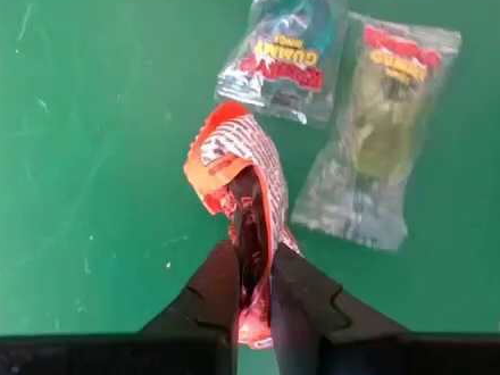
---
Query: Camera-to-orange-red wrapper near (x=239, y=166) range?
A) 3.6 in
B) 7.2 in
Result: A) 3.6 in
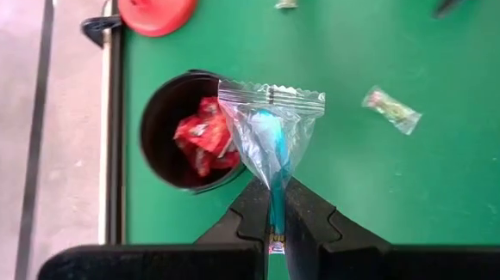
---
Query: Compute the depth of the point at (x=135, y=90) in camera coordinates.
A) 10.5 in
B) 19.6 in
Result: B) 19.6 in
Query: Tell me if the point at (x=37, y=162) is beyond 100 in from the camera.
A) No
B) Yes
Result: A) No
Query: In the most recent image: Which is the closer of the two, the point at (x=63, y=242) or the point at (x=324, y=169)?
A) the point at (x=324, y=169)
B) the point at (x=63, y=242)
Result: A) the point at (x=324, y=169)
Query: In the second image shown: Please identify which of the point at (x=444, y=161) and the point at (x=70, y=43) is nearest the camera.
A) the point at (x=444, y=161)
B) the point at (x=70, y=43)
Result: A) the point at (x=444, y=161)
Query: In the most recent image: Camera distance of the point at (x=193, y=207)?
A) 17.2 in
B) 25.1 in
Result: A) 17.2 in
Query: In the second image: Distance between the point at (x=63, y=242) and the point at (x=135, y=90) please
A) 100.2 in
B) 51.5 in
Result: B) 51.5 in
